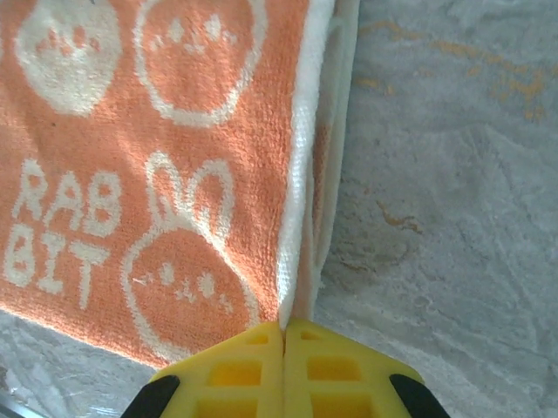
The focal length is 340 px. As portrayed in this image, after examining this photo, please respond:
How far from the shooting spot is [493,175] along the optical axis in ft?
0.309

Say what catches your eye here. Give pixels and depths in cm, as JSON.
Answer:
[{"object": "orange towel", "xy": [148, 148], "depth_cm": 12.2}]

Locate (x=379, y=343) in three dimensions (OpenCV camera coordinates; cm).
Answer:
(3.3, 4.5, 11.3)

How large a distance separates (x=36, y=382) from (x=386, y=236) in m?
0.214

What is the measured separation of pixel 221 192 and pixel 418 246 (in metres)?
0.064

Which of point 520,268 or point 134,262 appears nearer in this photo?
point 520,268

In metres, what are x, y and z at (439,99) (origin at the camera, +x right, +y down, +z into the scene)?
(0.046, -0.031, 0.096)

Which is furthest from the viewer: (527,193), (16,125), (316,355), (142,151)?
(16,125)

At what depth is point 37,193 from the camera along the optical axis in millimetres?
143

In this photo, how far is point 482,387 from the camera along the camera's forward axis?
0.102 m

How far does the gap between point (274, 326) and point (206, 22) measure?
0.318ft

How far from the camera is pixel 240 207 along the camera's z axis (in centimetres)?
10.7

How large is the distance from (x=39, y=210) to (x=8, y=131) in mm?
38

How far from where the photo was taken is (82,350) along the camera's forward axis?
17.3 cm

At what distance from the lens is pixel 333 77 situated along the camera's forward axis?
0.323 ft

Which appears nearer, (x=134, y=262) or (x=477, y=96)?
(x=477, y=96)

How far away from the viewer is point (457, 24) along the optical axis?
0.092m

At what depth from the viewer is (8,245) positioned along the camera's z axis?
14.6 cm
